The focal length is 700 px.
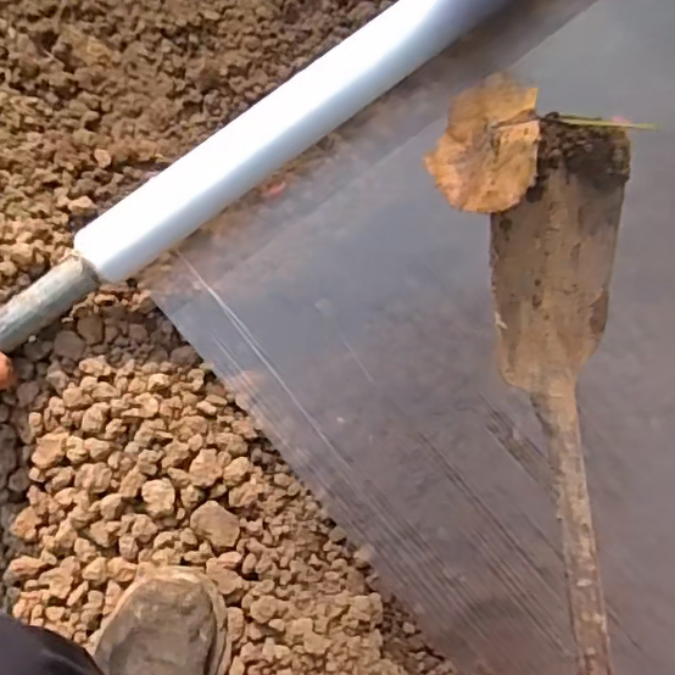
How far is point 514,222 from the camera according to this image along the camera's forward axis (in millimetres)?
344

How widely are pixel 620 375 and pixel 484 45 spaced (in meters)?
0.340

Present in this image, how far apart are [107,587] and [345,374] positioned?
278 millimetres

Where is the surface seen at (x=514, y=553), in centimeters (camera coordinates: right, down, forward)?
(16.3, 19.9, 64.1)

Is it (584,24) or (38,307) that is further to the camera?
(584,24)

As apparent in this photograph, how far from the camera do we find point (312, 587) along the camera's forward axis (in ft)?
1.947

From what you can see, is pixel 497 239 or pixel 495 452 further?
pixel 495 452

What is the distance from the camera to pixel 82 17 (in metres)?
0.718

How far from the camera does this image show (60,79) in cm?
69.8

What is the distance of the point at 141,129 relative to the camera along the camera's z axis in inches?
27.44

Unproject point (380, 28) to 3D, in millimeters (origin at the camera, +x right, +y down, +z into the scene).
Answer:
(35, -249, 562)

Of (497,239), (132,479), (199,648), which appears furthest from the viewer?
(132,479)

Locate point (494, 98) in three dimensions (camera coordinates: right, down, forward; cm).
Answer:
(7.3, -11.2, 32.7)

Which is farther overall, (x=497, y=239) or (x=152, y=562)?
(x=152, y=562)

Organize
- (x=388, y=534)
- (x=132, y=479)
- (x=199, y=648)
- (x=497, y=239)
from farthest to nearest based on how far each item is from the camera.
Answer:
(x=388, y=534) → (x=132, y=479) → (x=199, y=648) → (x=497, y=239)

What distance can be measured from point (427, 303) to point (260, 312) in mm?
160

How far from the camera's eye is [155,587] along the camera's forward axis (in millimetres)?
537

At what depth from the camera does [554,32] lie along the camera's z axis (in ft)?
2.074

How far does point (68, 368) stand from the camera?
0.595 meters

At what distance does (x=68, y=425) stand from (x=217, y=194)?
234 mm

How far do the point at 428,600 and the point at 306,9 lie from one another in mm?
591

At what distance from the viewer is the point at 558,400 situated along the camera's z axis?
0.361 meters

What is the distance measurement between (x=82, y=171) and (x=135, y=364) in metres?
0.207
